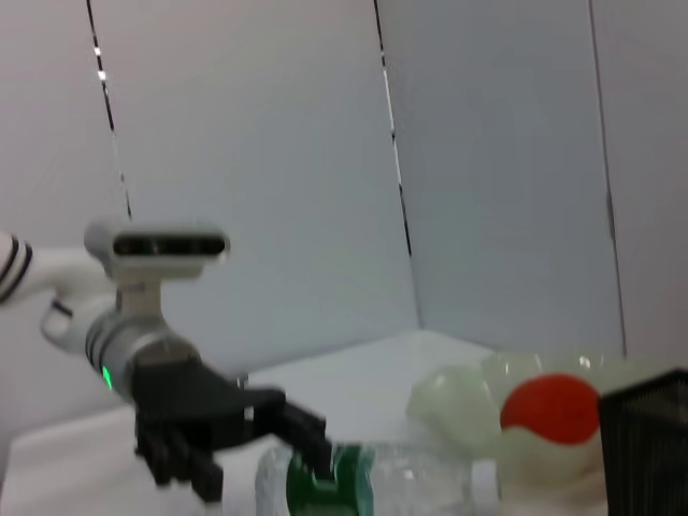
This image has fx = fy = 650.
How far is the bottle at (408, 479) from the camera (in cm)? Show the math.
Physical size ≈ 17.9 cm
Opposite edges: (256, 479), (497, 479)
Apparent size = 497 − 256 = 241 px
Distance from the camera = focal length × physical size ÷ apparent size = 650 × 17.9 ÷ 241 = 48.3 cm
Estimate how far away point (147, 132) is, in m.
0.891
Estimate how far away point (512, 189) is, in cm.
78.6
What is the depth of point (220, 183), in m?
0.929
